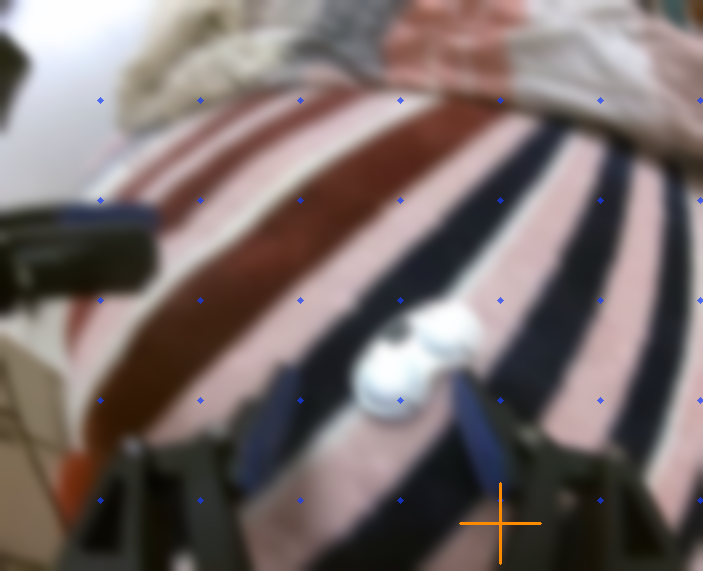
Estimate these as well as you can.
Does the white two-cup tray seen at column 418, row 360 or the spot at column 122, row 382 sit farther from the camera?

The spot at column 122, row 382.

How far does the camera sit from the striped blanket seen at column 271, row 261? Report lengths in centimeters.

17.9 cm.

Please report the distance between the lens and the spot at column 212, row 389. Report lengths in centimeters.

13.8 cm.

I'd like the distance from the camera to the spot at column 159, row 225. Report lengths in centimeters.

13.3 cm.

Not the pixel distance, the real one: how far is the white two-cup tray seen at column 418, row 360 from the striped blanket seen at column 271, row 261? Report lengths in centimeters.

10.4 cm.

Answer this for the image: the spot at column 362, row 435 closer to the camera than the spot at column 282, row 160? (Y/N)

Y.

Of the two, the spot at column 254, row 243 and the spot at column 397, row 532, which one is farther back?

The spot at column 254, row 243.

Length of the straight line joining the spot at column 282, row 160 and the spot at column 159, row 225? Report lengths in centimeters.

14.4 cm.

